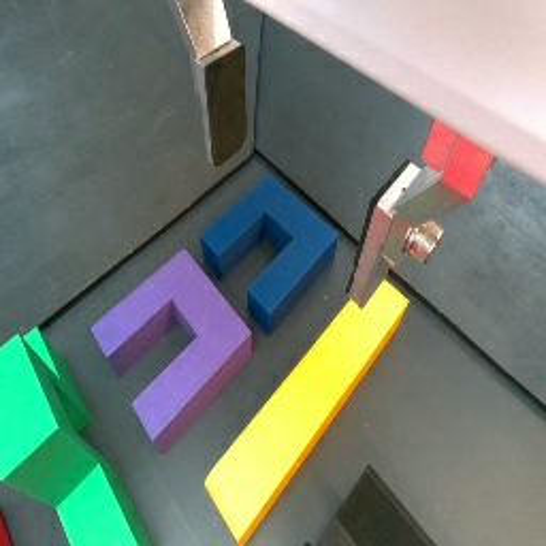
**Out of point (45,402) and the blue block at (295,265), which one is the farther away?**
the blue block at (295,265)

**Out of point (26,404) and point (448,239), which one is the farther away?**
point (448,239)

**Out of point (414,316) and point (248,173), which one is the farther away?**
point (248,173)

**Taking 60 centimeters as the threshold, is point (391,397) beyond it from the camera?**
no

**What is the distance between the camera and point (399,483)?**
25.9 centimeters

